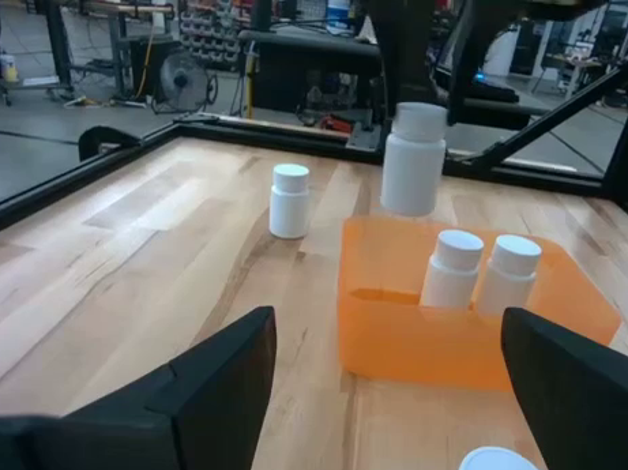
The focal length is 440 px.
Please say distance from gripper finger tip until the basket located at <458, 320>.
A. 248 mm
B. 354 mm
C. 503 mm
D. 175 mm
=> D
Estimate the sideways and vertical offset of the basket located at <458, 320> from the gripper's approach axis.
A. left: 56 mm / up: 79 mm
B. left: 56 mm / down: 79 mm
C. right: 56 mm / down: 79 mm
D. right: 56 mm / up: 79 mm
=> C
